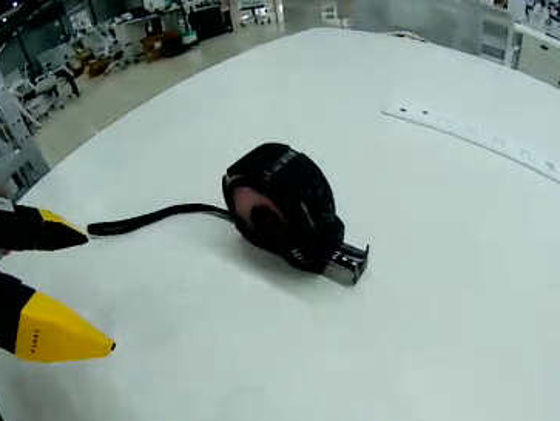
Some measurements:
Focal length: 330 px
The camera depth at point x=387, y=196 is 309 mm.
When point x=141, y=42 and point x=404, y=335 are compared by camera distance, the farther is point x=141, y=42.
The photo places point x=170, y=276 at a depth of 266 mm.
